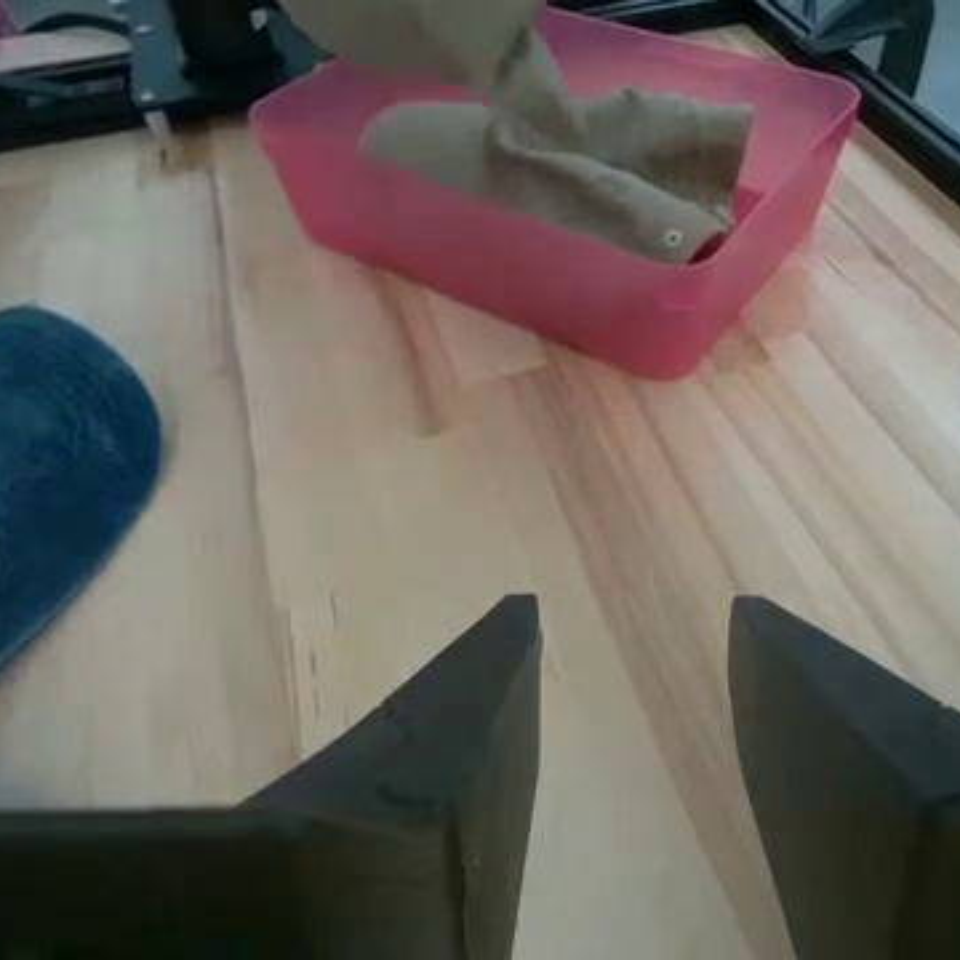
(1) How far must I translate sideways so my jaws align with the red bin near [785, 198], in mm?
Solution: Laterally, the red bin near [785, 198] lies away from the gripper tips by 86mm right.
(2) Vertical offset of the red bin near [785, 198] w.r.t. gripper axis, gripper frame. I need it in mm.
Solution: In the tool frame, the up-or-down offset from the tool line to the red bin near [785, 198] is 40mm up.
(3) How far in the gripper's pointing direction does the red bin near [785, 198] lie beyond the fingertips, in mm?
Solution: Measured along the approach axis, the fingertips are short of the red bin near [785, 198] by 310mm.
